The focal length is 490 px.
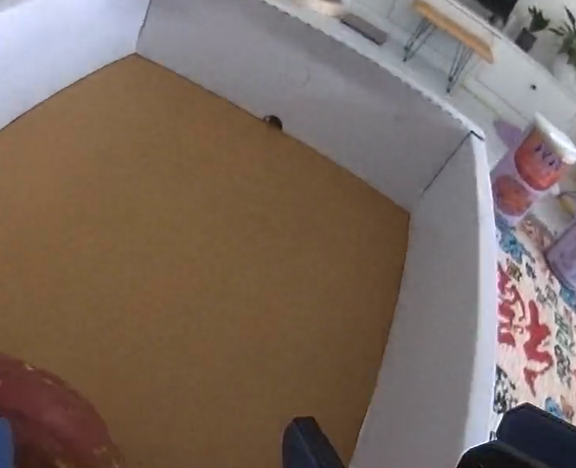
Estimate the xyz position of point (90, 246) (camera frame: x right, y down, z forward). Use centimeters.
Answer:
(-10.9, 0.6, 25.8)

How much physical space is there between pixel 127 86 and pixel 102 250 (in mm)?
173

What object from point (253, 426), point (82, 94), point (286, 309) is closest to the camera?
point (253, 426)

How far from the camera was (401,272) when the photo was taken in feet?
1.219

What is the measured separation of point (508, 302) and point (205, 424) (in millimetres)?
329

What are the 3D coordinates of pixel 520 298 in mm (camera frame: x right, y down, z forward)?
(235, 54, 450)

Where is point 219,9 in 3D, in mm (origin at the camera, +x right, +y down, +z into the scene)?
(-45, -184, 373)

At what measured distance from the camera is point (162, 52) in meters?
0.408

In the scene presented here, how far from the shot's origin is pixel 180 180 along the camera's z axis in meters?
0.326

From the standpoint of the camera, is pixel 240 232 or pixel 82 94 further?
pixel 82 94

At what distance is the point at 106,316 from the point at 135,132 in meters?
0.157

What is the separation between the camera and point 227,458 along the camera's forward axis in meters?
0.217

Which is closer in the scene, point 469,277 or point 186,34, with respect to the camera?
point 469,277

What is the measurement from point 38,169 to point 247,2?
21.0 cm

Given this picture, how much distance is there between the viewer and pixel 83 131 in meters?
0.318

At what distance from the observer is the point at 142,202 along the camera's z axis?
0.297 meters

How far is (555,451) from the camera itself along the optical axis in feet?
0.406

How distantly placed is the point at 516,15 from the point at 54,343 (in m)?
2.930

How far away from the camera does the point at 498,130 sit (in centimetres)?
237.4

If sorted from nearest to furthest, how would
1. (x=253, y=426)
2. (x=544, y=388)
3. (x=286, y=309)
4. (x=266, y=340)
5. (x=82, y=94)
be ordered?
(x=253, y=426), (x=266, y=340), (x=286, y=309), (x=82, y=94), (x=544, y=388)

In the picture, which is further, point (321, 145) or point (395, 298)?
point (321, 145)

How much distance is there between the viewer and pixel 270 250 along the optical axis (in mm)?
320

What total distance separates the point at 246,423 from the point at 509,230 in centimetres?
41.8
